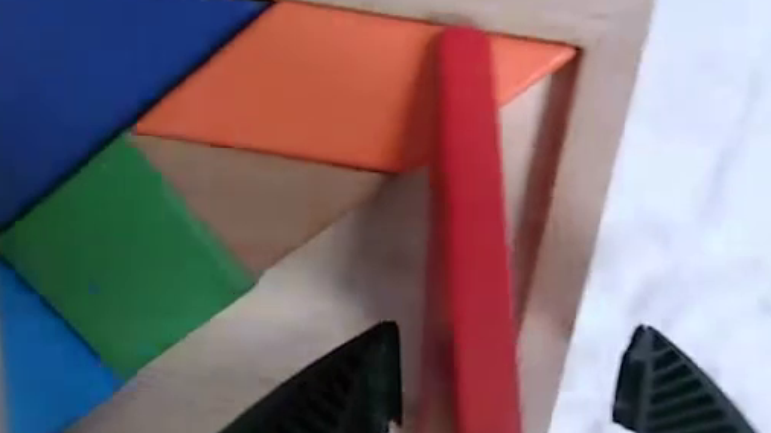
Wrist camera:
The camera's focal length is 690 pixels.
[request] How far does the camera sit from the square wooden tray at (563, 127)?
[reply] Depth: 11.6 centimeters.
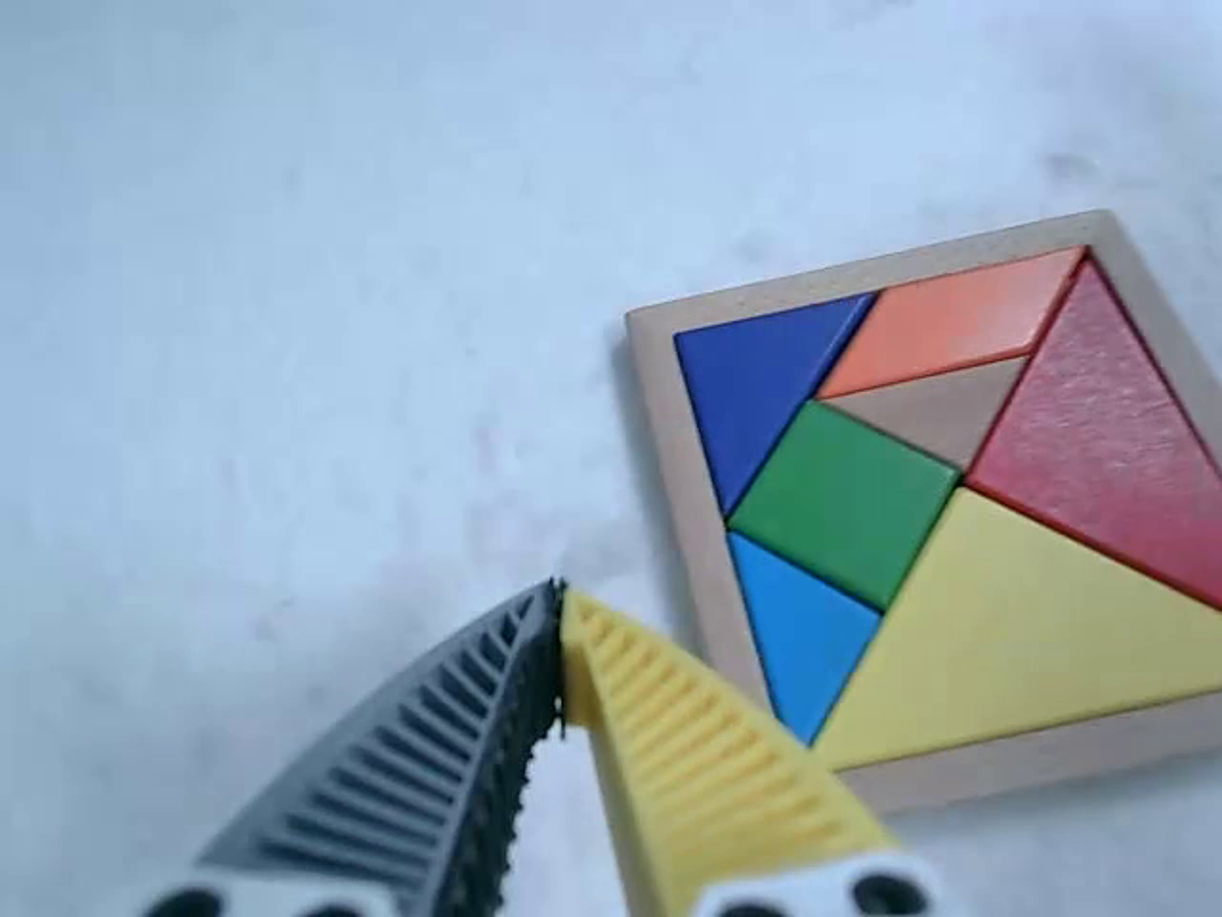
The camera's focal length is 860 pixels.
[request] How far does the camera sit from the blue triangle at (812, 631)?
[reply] Depth: 16.6 centimeters.
